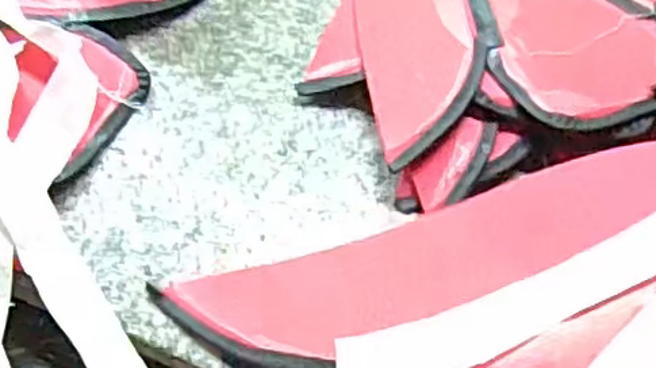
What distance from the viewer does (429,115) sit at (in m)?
0.39

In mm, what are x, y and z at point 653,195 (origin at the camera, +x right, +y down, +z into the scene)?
(114, 5, 293)

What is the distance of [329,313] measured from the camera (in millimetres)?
333

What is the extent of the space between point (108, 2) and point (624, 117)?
0.27 m

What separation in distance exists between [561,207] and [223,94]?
18.4 cm

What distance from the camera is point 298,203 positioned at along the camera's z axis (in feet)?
1.25

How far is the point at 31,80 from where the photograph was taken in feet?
1.28

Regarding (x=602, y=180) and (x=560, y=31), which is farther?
(x=560, y=31)

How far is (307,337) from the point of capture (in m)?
0.33

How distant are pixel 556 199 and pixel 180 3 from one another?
24.2 cm

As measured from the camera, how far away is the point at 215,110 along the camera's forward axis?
1.345 feet

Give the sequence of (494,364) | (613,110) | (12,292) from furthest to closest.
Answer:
(613,110) > (12,292) > (494,364)

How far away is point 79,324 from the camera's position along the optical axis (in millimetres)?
332

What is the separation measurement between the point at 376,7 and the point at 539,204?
6.35 inches

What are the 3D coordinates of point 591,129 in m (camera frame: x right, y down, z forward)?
(0.121, -0.024, 0.388)

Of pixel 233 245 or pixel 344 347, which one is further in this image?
pixel 233 245

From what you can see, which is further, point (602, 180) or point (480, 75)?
point (480, 75)

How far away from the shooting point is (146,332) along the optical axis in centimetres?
33.6

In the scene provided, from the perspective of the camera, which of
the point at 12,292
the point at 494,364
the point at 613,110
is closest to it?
the point at 494,364

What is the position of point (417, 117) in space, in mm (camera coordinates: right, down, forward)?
(41, -30, 386)

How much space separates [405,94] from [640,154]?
12.4 centimetres

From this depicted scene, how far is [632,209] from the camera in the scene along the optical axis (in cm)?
29.7

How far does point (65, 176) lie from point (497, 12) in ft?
0.75
